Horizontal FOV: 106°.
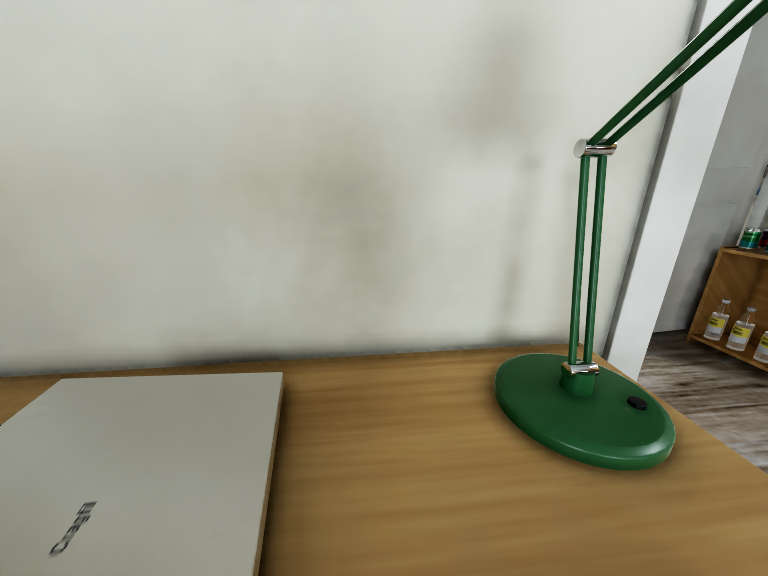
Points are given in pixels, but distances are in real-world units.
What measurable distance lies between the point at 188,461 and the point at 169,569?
7.7 cm

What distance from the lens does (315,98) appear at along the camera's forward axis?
1.073 ft

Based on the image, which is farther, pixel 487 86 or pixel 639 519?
pixel 487 86

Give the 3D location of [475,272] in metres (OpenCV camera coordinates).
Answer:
(0.131, -0.022, 0.413)

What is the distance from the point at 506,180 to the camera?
374mm

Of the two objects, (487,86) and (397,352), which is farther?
(397,352)

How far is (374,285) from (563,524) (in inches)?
11.90

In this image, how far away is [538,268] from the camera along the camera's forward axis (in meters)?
0.418

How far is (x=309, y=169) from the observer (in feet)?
1.151

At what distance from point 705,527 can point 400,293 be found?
1.112 ft

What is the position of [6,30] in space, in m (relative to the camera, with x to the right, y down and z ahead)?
(-0.377, -0.257, 0.287)

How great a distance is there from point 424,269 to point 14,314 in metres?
0.550

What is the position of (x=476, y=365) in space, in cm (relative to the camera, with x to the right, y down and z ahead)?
(13.1, 11.0, 40.8)

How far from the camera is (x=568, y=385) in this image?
31.8 centimetres

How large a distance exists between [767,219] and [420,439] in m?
2.707

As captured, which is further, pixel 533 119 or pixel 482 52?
pixel 533 119

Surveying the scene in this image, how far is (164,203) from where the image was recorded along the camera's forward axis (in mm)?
350

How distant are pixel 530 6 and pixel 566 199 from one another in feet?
0.723

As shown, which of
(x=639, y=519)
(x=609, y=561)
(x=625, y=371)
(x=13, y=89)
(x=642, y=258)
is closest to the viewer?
(x=609, y=561)

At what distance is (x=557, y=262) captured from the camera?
418 mm

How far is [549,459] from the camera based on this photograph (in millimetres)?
267

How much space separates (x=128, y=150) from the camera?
32.9 centimetres

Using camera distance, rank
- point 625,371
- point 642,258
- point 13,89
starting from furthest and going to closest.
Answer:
point 625,371, point 642,258, point 13,89
